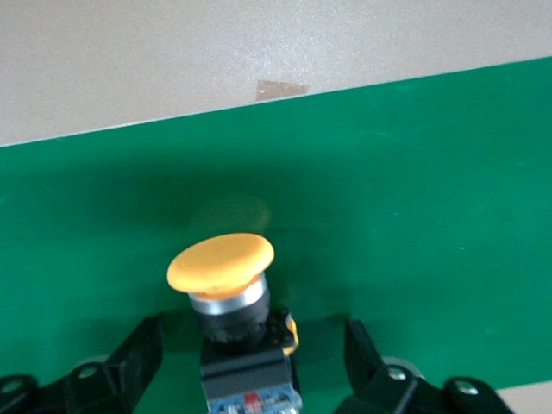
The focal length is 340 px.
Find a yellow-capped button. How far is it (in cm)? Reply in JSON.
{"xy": [221, 265], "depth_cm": 12.1}
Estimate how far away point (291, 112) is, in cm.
12.5
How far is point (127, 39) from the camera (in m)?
0.18
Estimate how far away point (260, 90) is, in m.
0.19
